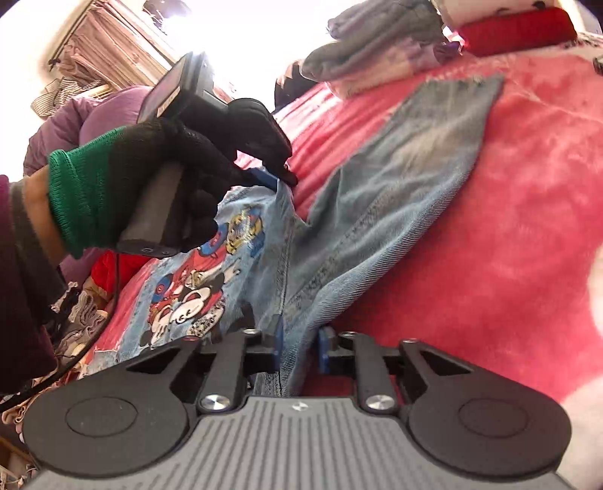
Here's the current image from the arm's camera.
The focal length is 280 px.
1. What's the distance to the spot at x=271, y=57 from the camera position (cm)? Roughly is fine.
258 centimetres
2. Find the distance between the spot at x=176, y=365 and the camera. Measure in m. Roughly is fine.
0.07 metres
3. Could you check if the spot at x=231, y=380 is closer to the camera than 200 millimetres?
Yes
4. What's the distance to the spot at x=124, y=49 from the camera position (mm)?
1439 millimetres
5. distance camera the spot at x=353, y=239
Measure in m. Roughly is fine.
0.19 metres
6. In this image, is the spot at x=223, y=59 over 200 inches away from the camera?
No
